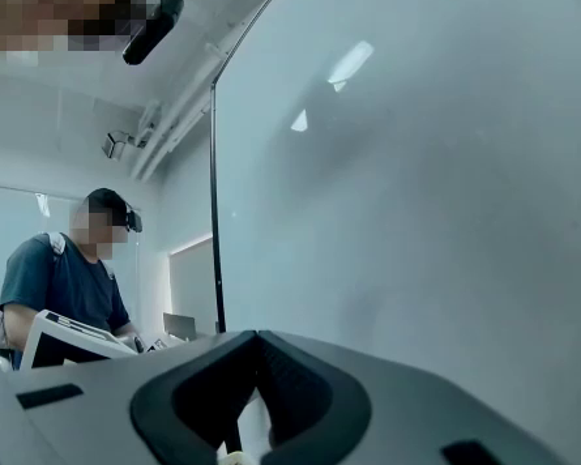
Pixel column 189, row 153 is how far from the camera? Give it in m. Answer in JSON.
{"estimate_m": 1.99}
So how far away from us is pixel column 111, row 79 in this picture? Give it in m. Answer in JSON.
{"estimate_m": 1.37}
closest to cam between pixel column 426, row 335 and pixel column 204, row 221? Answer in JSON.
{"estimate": "pixel column 426, row 335"}
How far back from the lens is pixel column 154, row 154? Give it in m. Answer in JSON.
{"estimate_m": 1.91}
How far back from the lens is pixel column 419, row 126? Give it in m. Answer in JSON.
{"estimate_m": 0.10}
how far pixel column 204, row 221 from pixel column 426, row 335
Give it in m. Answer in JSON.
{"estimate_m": 1.89}
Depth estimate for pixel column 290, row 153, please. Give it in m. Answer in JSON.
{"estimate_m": 0.18}
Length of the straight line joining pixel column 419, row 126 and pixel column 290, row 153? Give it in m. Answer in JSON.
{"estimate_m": 0.11}
